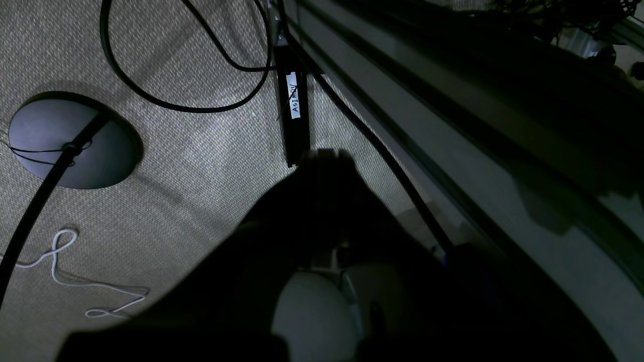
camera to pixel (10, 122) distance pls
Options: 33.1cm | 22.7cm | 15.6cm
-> 33.1cm
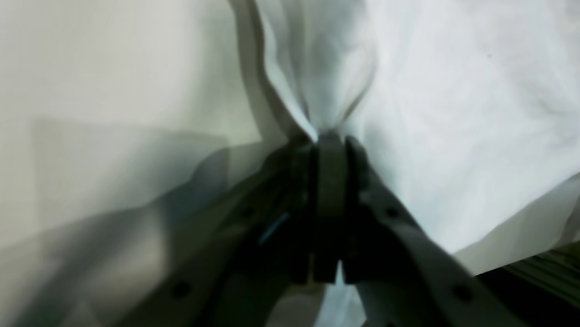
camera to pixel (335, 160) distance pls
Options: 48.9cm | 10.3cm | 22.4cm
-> 10.3cm
